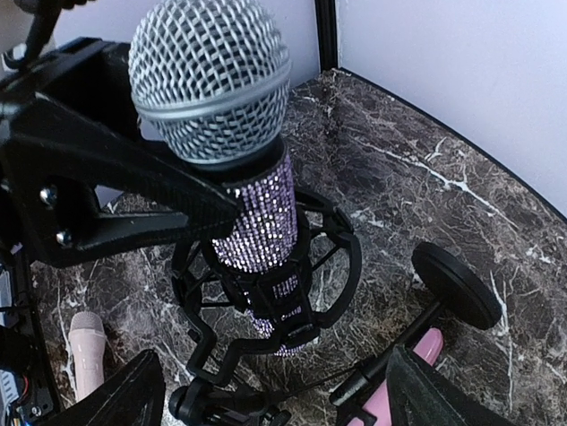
[request] Say the depth of the point at (477,231).
(a) 68.2 cm
(b) 34.7 cm
(c) 264.1 cm
(d) 134.2 cm
[reply] (b) 34.7 cm
[request] Say the depth of the point at (386,90).
(a) 20.6 cm
(b) 89.9 cm
(c) 55.0 cm
(d) 33.7 cm
[reply] (c) 55.0 cm
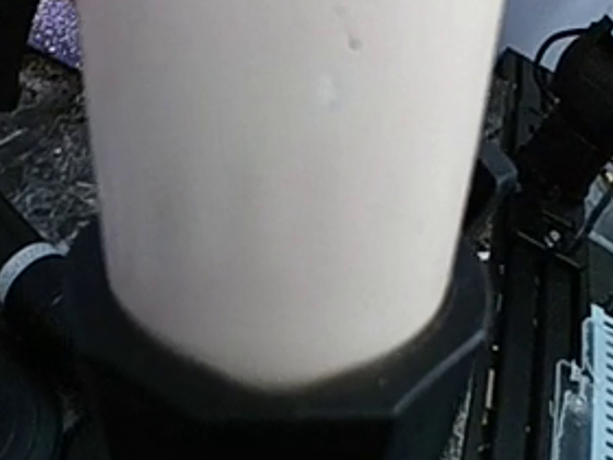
[request] Say the depth of the point at (559,318).
(a) 28.7 cm
(b) 87.2 cm
(c) 50.0 cm
[reply] (c) 50.0 cm
[request] Say the depth of the point at (241,397).
(a) 2.8 cm
(b) 5.6 cm
[reply] (b) 5.6 cm
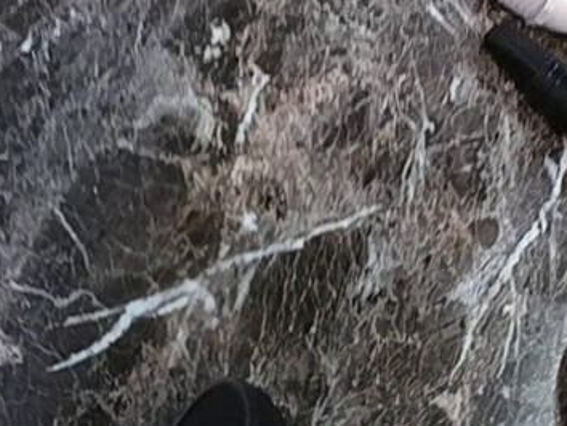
[request] Say the depth of the point at (354,372).
(a) 12.0 cm
(b) 23.6 cm
(c) 6.1 cm
(d) 46.5 cm
[reply] (b) 23.6 cm
[request] Say the depth of the point at (332,305).
(a) 24.5 cm
(b) 34.6 cm
(c) 48.8 cm
[reply] (a) 24.5 cm
